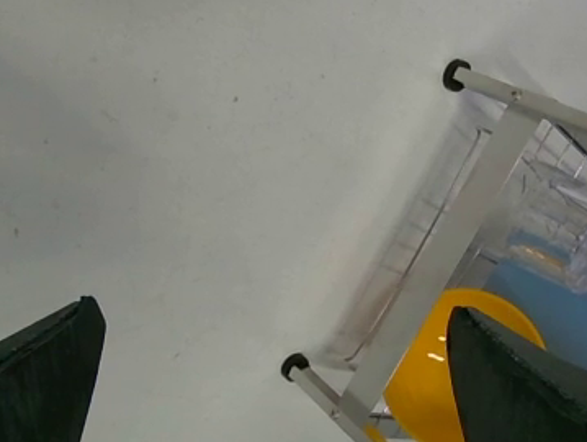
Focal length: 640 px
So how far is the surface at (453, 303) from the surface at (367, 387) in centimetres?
9.6 centimetres
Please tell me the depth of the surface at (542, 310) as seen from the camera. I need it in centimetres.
50.2 centimetres
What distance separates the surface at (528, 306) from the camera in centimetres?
50.8 centimetres
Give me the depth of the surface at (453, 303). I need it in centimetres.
50.1 centimetres
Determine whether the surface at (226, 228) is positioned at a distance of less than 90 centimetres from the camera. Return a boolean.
True
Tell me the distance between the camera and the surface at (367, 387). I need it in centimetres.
47.5 centimetres
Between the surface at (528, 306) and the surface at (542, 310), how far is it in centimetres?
1.1 centimetres
